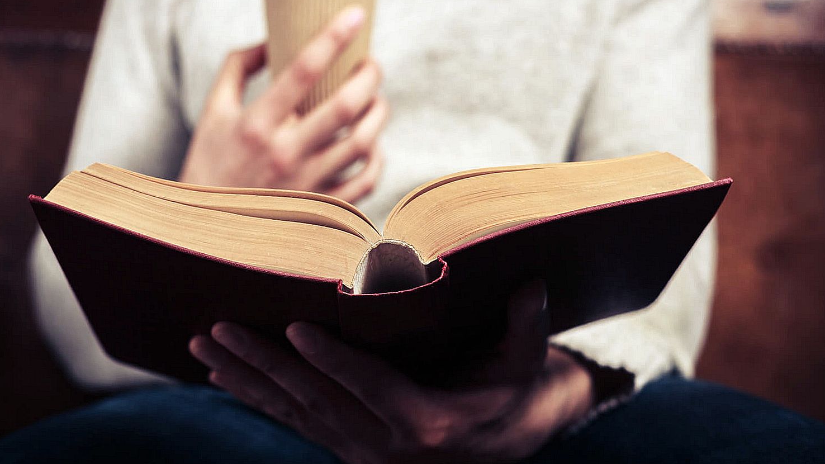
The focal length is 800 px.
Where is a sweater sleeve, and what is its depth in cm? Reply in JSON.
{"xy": [654, 119], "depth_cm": 58.1}
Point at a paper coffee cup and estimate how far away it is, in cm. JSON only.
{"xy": [313, 12], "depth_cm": 47.5}
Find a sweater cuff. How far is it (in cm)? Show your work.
Location: (612, 361)
Edge pixels: (562, 434), (649, 330)
Size in the image = √((649 - 562)² + (434 - 330)²) = 136 px
Real size ≈ 8.4 cm
Depth = focal length × real size / size in the image = 800 × 8.4 / 136 = 49.4 cm
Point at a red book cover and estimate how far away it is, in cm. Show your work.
Location: (392, 321)
Edge pixels: (79, 299), (688, 250)
Size in the image = √((688 - 79)² + (299 - 250)²) = 611 px
Real size ≈ 27.3 cm
Depth = focal length × real size / size in the image = 800 × 27.3 / 611 = 35.7 cm
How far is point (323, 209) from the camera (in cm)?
33.9
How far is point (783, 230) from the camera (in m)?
0.85
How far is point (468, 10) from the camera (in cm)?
63.8
